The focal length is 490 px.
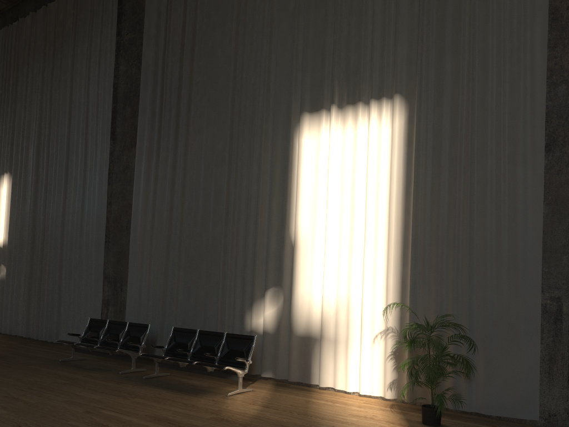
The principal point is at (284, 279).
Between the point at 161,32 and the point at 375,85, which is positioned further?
the point at 161,32

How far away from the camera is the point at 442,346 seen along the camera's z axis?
598 cm

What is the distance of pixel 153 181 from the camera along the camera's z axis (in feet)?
32.4

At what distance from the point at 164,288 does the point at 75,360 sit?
7.31ft

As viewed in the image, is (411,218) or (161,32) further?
(161,32)

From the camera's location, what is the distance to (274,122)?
8267mm

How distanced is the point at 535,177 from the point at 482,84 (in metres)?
1.45

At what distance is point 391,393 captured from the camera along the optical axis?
689cm

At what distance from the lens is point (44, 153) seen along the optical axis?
12.4 meters

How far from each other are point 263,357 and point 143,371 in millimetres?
2208

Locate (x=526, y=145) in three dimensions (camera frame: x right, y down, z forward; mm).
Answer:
(3022, -1674, 6097)

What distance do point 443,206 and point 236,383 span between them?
4155 mm

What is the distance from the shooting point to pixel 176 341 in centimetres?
826

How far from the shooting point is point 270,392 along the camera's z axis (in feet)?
23.9

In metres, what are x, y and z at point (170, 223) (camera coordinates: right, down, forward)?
(-2.25, -1.10, 9.65)

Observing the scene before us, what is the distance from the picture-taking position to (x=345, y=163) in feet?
24.6

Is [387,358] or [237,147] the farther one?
[237,147]

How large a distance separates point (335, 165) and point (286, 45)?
7.88 ft

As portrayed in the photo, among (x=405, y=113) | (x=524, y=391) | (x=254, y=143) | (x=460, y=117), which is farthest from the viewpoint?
(x=254, y=143)

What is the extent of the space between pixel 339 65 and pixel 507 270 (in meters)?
4.06

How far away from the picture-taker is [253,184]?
8489 mm

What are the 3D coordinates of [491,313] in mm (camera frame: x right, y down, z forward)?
(2641, 430, 6231)

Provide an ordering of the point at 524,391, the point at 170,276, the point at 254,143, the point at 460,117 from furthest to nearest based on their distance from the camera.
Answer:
the point at 170,276 > the point at 254,143 > the point at 460,117 > the point at 524,391
